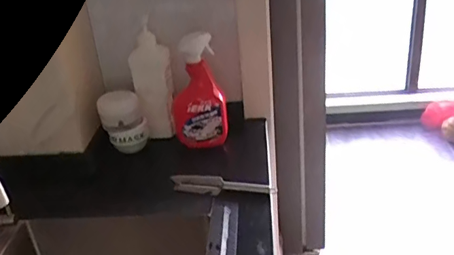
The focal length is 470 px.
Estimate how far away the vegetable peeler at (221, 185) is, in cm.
87.8
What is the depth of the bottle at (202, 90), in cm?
98.8
